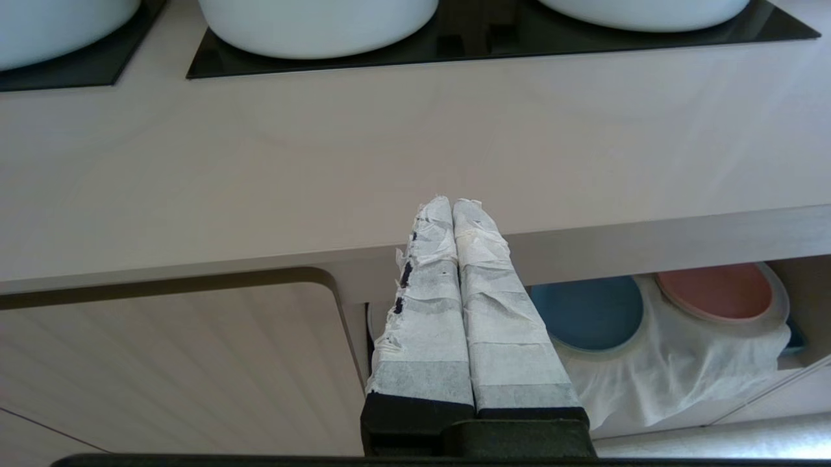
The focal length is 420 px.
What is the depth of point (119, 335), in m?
0.404
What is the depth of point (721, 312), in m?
0.756
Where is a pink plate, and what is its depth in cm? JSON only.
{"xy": [714, 292], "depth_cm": 79.2}
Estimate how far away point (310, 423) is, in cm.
64.6
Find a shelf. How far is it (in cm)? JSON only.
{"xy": [802, 292], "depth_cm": 78.6}
